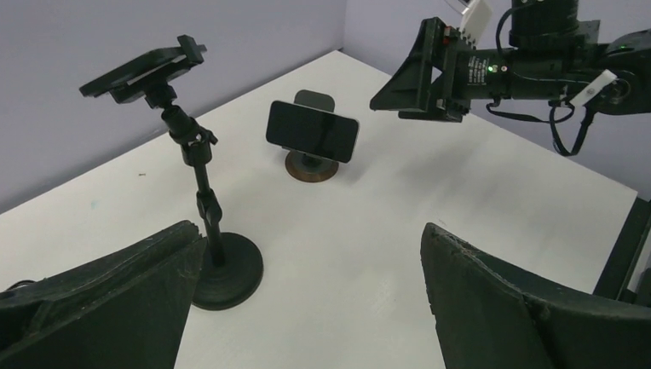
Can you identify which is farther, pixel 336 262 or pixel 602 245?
pixel 602 245

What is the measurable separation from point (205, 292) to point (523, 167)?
0.575m

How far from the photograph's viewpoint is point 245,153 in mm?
661

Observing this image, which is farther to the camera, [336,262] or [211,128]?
[211,128]

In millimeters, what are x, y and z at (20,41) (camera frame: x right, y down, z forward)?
(-399, -187, 473)

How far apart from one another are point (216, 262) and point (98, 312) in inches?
16.14

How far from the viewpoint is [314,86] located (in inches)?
32.37

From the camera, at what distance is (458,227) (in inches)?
22.31

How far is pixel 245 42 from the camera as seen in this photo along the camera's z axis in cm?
74.1

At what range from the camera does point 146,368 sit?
102 millimetres

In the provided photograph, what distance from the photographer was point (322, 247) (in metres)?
0.530

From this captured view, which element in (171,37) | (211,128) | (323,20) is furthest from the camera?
(323,20)

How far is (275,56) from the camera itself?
2.698ft

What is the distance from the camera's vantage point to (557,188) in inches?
25.07

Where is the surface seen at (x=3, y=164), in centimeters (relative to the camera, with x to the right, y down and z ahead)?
(-47.4, -2.9, 53.2)

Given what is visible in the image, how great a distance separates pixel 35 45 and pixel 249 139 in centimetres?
33.5

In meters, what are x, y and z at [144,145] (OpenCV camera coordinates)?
(-0.330, -0.071, 0.665)

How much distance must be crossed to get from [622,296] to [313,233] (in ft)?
1.402

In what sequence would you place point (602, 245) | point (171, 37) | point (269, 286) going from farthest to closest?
point (171, 37) > point (602, 245) > point (269, 286)

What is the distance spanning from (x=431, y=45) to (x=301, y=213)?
30.1cm

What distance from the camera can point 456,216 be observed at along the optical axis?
58.3 cm

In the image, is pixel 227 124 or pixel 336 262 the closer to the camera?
pixel 336 262

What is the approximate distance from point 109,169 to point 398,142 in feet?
1.688
